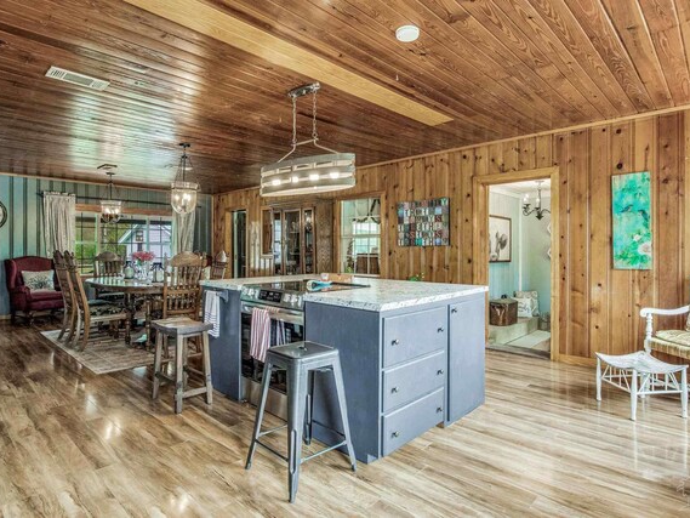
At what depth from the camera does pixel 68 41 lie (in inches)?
104

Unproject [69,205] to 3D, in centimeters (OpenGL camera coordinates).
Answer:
(-502, 97, -784)

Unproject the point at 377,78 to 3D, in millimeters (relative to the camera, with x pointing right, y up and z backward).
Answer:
(248, 1356, -3157)

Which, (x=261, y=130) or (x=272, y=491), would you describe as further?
(x=261, y=130)

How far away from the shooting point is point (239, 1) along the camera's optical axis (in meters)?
2.20

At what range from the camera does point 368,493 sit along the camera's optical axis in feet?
6.87

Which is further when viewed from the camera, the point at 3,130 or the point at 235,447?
the point at 3,130

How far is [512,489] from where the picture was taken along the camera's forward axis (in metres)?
2.10

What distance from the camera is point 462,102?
12.0 ft

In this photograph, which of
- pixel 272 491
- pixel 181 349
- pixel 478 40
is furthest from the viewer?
pixel 181 349

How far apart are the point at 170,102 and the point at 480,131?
10.1 feet

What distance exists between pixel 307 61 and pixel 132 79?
4.52ft

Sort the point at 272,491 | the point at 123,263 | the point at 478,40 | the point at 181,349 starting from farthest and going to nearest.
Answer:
the point at 123,263 → the point at 181,349 → the point at 478,40 → the point at 272,491

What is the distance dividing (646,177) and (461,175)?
195cm

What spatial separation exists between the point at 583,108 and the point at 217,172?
5.33m

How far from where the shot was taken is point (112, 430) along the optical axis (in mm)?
2827

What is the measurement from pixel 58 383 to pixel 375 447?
3.03m

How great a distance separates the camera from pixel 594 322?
4231 mm

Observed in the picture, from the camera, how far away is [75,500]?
6.70 ft

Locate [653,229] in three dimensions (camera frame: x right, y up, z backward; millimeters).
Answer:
(2891, 273, -3874)

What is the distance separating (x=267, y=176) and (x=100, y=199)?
6806 millimetres

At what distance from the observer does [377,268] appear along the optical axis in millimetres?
6250

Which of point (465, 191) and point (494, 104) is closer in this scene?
point (494, 104)
